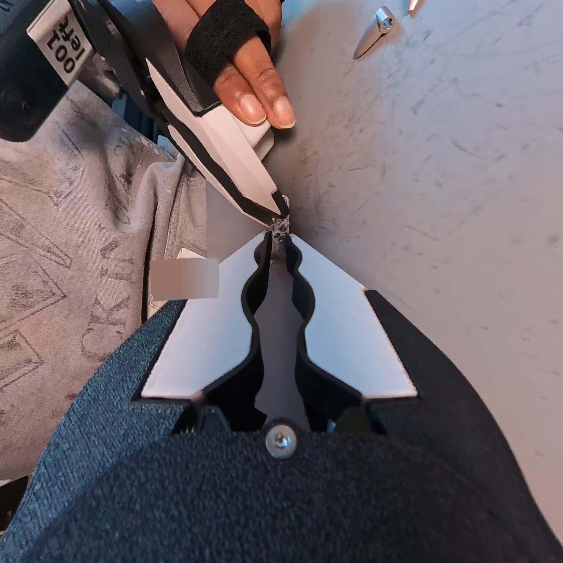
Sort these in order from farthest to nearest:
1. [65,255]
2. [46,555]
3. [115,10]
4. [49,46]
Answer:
[65,255], [49,46], [115,10], [46,555]

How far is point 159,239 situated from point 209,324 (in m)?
0.216

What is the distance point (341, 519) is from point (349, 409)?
20 mm

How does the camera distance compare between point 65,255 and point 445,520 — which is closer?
point 445,520

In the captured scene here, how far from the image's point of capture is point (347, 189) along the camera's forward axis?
0.475 ft

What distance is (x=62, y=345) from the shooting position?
0.220 m

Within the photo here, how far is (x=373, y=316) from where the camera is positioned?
86 millimetres

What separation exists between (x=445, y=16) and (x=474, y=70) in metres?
0.032

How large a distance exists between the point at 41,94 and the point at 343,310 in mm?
209

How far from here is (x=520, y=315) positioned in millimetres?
88

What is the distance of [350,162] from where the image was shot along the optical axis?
0.145m

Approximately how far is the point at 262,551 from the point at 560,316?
3.84 inches

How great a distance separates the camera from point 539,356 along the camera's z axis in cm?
8.5

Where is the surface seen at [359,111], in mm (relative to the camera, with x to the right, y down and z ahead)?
(42, -91, 141)

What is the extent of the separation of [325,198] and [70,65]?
0.175 metres

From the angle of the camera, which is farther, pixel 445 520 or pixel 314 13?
pixel 314 13

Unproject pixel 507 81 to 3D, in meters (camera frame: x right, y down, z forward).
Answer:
(0.079, -0.070, 0.092)

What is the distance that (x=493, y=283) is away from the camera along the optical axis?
94 millimetres

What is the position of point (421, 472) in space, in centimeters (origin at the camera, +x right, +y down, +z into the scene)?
(2.4, 3.3, 5.0)

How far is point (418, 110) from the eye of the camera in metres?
0.116

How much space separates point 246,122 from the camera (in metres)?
0.144

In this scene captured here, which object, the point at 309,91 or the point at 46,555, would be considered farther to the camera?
the point at 309,91

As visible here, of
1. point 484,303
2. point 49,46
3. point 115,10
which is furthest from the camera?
point 49,46
